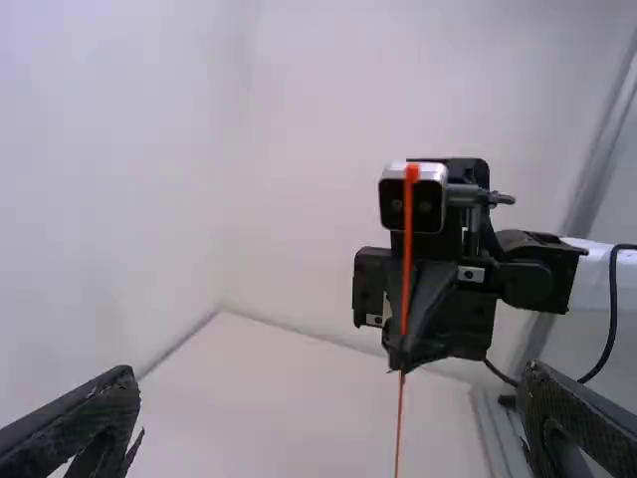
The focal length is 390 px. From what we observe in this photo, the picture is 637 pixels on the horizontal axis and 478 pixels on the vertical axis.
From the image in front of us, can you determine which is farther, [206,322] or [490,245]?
[206,322]

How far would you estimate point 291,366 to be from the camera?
2.921 ft

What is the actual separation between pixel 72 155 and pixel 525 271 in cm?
54.3

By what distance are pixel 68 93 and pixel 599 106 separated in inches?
36.72

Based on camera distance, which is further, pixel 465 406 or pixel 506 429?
pixel 465 406

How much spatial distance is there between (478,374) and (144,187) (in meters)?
0.866

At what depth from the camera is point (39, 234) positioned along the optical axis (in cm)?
48.0

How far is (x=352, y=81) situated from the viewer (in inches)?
34.47

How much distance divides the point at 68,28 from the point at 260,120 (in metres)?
0.507

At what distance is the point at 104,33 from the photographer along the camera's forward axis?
50.5cm

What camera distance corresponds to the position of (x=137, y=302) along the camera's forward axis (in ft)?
2.334

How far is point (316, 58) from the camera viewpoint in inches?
34.63

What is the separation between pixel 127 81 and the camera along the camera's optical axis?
0.564 metres

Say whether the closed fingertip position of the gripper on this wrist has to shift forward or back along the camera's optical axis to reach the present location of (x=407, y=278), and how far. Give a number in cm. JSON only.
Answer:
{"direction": "forward", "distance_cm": 14.7}

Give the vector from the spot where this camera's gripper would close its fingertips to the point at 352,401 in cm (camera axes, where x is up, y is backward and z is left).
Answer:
(-29.9, -71.8, -5.3)

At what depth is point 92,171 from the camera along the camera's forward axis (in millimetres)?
537

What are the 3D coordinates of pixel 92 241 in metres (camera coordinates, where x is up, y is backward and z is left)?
(0.002, -0.567, 0.345)

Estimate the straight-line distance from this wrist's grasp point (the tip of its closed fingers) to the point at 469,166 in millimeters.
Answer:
261

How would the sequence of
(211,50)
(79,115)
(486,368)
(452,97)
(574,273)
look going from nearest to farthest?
(574,273), (79,115), (211,50), (452,97), (486,368)

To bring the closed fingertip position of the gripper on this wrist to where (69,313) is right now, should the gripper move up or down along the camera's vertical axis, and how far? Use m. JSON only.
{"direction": "down", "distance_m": 0.067}

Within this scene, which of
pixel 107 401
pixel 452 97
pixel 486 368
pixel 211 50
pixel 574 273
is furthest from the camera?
pixel 486 368

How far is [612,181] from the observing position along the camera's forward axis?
0.803m

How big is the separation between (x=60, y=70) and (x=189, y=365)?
0.593 metres

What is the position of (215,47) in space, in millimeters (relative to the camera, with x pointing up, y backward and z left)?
(387, -763, 221)

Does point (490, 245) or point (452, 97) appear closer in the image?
point (490, 245)

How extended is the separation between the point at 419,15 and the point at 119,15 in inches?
22.96

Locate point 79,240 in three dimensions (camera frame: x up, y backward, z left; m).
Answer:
(0.003, -0.543, 0.350)
